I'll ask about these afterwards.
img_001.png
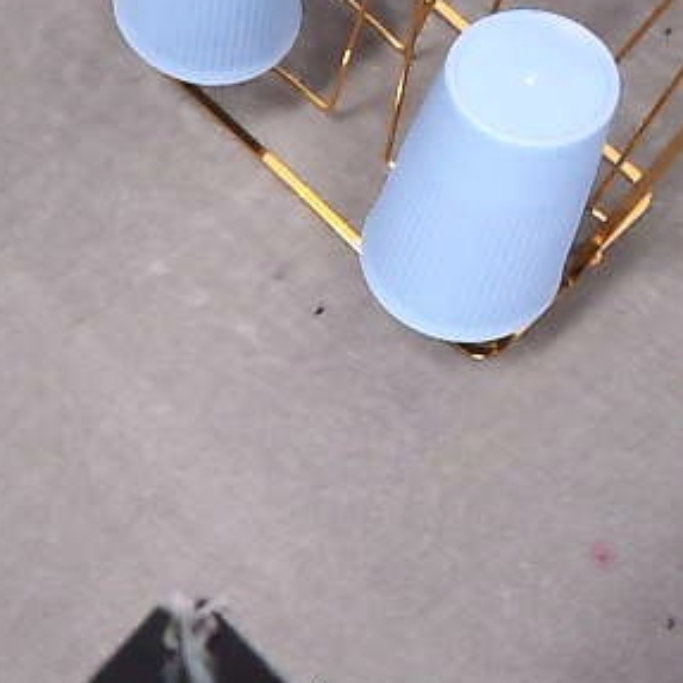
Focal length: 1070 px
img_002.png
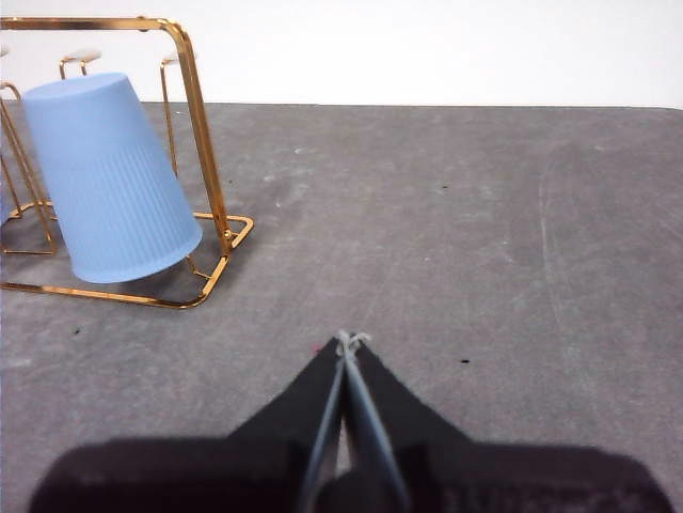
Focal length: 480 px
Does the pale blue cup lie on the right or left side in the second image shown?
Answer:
left
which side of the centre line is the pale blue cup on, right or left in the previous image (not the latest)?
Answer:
right
